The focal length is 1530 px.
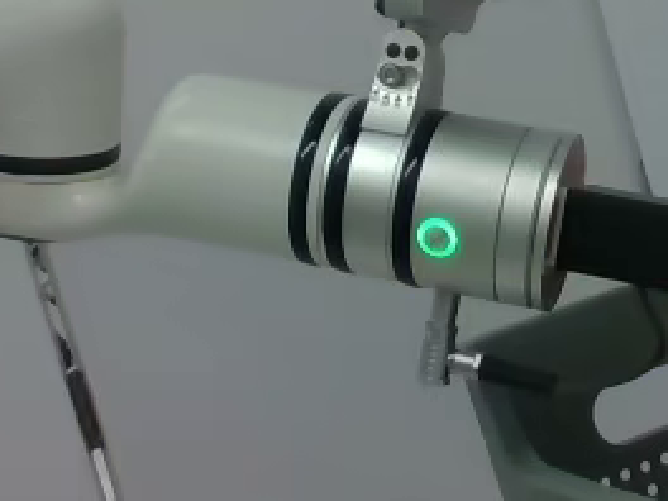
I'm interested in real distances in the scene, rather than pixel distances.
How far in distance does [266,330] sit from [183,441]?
0.078m

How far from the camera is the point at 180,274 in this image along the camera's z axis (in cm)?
88.6

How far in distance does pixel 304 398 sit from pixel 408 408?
6.4 cm

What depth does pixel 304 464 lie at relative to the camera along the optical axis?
2.970 ft

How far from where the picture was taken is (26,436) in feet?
2.839

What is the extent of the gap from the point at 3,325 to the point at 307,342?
0.172 metres

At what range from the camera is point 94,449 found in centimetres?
87.4

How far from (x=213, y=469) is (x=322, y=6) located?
0.278 meters

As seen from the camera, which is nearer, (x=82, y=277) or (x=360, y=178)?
(x=360, y=178)

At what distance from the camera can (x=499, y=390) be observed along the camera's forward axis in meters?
0.582

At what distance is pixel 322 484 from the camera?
2.979ft

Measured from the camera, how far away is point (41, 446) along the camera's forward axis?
86.7cm

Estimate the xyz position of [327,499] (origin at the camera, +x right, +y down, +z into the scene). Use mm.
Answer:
(-3, 145, 908)

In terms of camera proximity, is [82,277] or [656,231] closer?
[656,231]

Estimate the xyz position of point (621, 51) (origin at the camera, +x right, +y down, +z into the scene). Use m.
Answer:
(0.177, -0.122, 0.930)

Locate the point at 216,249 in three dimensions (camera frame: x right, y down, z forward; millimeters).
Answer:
(-68, -1, 890)

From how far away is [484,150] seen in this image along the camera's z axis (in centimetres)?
50.2

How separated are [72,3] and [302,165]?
0.096 meters

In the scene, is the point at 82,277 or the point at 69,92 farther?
the point at 82,277

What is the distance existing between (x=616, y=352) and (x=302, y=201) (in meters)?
0.201

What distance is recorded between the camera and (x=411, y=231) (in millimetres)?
503
